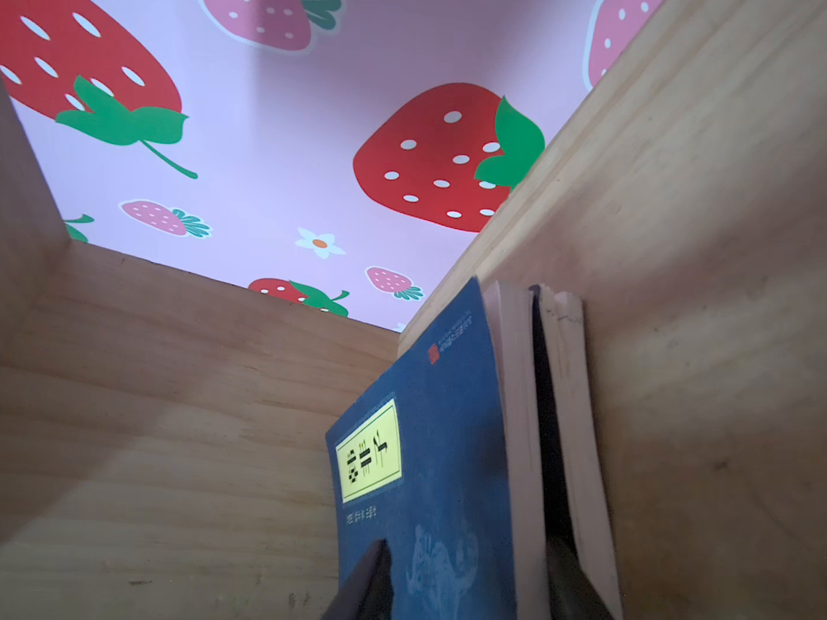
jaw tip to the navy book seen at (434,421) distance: 41 millimetres
